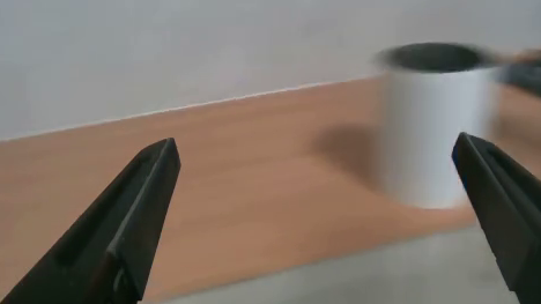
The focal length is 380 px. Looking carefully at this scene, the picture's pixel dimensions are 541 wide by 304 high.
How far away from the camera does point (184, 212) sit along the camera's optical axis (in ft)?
1.84

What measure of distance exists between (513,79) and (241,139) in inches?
26.34

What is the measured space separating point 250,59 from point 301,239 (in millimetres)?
598

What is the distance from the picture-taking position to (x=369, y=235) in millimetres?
473

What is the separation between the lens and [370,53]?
3.371 feet

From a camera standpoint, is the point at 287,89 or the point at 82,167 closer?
the point at 82,167

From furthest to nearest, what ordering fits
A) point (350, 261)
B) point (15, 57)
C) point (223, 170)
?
point (15, 57) → point (223, 170) → point (350, 261)

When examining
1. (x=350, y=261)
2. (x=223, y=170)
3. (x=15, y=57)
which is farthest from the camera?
(x=15, y=57)

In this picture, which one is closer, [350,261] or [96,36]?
[350,261]

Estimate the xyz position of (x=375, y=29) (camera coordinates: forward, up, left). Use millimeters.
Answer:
(1003, 327, -281)

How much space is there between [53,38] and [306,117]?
56.7 cm

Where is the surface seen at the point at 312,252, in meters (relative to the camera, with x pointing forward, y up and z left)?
(0.462, -0.125, -0.053)

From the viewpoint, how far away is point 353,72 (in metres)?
1.04

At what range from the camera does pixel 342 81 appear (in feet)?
3.37

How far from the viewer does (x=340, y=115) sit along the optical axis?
804 mm

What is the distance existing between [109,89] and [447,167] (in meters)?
0.76

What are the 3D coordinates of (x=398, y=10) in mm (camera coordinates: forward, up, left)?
(996, 376, -341)

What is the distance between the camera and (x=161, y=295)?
44.1cm

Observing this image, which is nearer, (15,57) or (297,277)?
(297,277)

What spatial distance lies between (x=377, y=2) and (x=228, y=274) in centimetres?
81.3

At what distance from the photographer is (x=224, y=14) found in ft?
2.94

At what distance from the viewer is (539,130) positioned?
65.7 centimetres
